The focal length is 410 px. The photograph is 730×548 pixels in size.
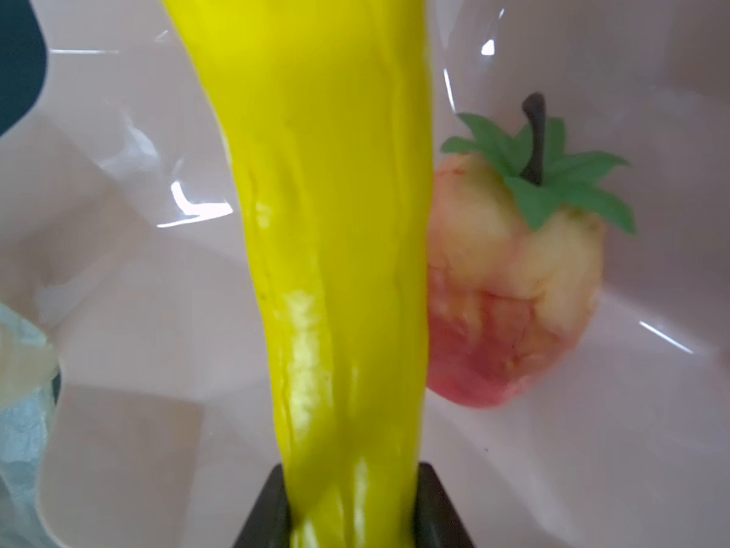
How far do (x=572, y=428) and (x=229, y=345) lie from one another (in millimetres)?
123

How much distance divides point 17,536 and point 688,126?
0.371 metres

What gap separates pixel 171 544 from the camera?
145 mm

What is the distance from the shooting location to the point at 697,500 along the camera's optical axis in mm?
110

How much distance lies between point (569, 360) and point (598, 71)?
0.261 feet

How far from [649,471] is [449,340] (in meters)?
0.064

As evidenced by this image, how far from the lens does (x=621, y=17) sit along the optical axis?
0.327 feet

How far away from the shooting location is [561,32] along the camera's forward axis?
0.355ft

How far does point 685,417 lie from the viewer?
0.114m

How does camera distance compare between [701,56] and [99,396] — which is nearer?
[701,56]

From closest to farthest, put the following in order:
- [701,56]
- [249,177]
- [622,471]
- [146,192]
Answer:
[249,177] < [701,56] < [622,471] < [146,192]

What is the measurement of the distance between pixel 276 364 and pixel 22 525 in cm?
28.4

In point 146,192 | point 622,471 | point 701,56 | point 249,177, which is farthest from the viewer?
point 146,192

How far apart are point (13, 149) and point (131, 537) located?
12.6 cm

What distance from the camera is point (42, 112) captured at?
0.122 metres

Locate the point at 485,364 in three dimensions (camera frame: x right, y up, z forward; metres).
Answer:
(0.032, -0.023, 0.114)

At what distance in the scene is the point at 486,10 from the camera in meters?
0.113

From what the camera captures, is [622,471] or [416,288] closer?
[416,288]

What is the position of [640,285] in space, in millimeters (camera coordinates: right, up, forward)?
(78, -3, 121)

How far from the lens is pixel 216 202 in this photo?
0.501ft

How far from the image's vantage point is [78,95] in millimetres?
124

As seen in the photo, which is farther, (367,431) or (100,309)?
(100,309)

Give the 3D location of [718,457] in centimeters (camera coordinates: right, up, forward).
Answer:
(8.8, -4.3, 10.9)
